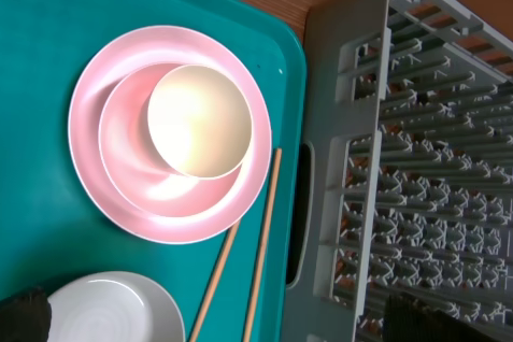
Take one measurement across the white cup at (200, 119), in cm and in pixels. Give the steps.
Actual span ≈ 7.3 cm
Edges: (200, 66), (200, 177)
Span in the image = 177 − 66 = 111 px
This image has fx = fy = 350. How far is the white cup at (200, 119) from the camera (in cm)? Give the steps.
Depth = focal length × actual span ÷ span in the image = 350 × 7.3 ÷ 111 = 23.0 cm
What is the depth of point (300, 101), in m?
0.37
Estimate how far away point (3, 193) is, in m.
0.25
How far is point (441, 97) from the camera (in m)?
0.45
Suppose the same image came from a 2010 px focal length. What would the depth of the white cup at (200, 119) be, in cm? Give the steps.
Depth = focal length × actual span ÷ span in the image = 2010 × 7.3 ÷ 111 = 132.2 cm
